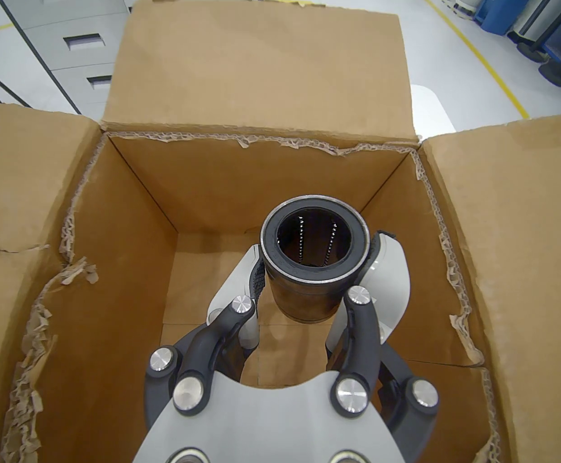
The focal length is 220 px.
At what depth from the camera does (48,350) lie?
11.1 centimetres

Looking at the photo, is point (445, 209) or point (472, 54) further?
point (472, 54)

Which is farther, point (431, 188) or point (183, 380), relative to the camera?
point (431, 188)

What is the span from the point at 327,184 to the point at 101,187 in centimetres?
18.0

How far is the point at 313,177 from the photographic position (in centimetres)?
19.7

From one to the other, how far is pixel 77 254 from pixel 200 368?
0.415 ft

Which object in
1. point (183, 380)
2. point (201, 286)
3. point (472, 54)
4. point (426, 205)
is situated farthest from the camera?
point (472, 54)

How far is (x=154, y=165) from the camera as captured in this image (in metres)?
0.18

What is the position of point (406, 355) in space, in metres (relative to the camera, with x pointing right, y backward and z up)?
(0.093, -0.164, -0.092)

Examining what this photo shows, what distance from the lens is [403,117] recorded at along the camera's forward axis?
174mm

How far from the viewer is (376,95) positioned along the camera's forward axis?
6.96 inches

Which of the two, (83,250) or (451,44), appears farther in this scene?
(451,44)

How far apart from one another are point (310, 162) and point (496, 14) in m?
2.79

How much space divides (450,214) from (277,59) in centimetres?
17.0

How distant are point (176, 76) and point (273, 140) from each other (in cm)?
9.1

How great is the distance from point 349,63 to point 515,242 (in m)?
0.17

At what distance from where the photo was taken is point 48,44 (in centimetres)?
56.2

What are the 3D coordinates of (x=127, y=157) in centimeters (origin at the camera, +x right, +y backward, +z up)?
(-12.3, -17.1, 5.9)

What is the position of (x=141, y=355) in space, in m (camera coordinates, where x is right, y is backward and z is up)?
(-0.133, -0.206, -0.119)

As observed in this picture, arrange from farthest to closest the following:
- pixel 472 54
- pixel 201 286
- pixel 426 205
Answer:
1. pixel 472 54
2. pixel 201 286
3. pixel 426 205

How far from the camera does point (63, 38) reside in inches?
22.23

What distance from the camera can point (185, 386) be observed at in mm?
62

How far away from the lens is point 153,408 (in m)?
0.06
